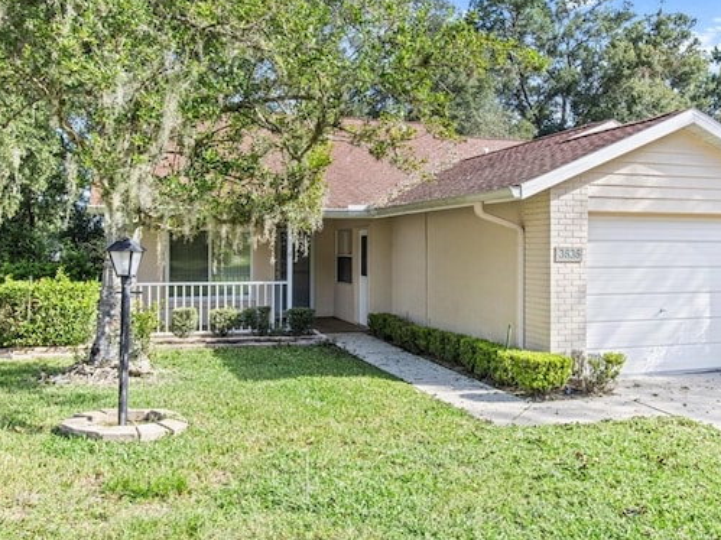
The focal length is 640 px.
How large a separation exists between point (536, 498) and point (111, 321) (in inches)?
241

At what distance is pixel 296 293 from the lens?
15.1 meters

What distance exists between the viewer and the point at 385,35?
711cm

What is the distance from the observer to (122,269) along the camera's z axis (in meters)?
5.92

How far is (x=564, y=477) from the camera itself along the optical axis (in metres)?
4.60

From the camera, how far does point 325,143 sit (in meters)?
8.09

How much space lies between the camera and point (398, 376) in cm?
866

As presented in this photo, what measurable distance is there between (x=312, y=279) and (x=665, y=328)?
8451 millimetres

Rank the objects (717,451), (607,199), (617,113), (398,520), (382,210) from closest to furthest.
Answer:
1. (398,520)
2. (717,451)
3. (607,199)
4. (382,210)
5. (617,113)

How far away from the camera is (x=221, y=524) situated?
3824 millimetres

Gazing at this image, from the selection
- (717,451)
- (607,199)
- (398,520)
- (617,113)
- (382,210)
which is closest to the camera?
(398,520)

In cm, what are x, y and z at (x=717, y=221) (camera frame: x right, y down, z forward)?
(495, -67, 871)

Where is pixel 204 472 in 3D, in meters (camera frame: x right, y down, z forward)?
(-1.14, 1.49, 4.72)

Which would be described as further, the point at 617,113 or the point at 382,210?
the point at 617,113

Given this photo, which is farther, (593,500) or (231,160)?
(231,160)

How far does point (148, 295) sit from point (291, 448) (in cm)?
744

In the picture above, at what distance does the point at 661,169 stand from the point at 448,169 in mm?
4882

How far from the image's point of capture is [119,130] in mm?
6737

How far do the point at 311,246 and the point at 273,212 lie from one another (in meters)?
6.46

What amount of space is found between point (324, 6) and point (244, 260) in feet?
23.5

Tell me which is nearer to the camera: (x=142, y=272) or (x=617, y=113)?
(x=142, y=272)

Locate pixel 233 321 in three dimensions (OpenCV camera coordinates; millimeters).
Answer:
(-2316, 935, 11725)

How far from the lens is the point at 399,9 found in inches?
288
